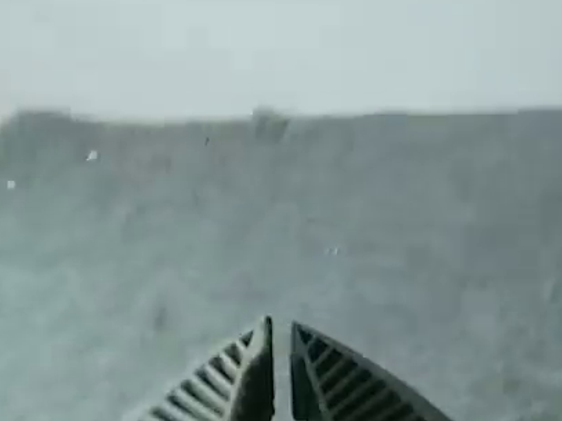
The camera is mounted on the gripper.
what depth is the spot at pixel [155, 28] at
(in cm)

50.0 cm

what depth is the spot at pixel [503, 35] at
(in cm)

43.3 cm

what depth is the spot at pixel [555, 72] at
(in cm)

44.1 cm

